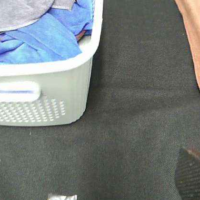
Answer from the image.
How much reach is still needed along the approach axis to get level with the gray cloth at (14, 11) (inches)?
15.0 inches.
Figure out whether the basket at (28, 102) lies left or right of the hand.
Left.
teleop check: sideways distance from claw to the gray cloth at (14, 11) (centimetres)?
12.7 centimetres left.
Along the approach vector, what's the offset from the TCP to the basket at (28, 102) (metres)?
0.197 metres.
